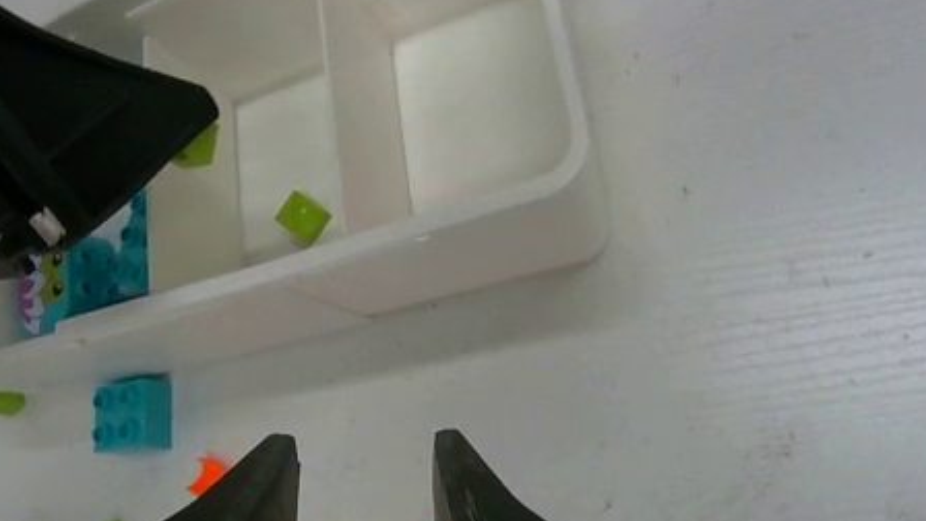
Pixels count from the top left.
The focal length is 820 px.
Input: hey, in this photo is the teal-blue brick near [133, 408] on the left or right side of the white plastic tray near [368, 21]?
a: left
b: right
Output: a: left
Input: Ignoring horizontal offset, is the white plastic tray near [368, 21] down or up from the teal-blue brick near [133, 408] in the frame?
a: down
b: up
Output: b: up
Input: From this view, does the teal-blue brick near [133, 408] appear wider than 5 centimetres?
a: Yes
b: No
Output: b: No
